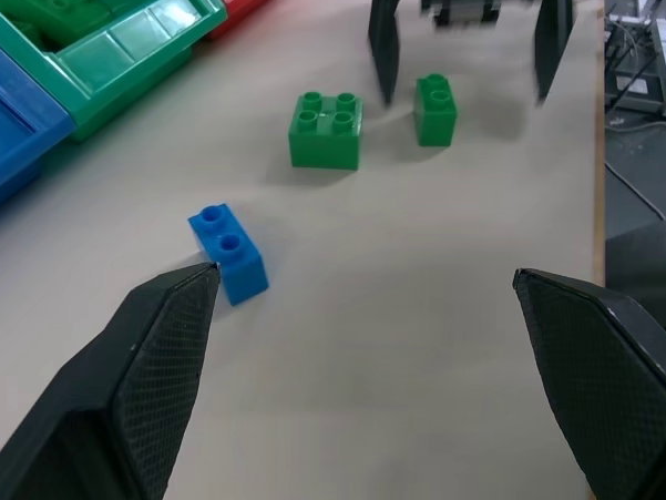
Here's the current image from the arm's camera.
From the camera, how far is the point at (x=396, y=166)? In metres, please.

0.209

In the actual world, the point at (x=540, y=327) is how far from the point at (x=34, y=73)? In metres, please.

0.214

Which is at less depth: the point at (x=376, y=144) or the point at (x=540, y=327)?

point at (x=540, y=327)

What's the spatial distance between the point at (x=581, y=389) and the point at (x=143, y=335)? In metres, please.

0.073

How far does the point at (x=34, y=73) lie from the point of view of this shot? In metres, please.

0.184

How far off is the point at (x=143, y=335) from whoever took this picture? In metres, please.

0.065

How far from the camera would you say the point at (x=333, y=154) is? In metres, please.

0.205

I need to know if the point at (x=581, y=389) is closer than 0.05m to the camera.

no

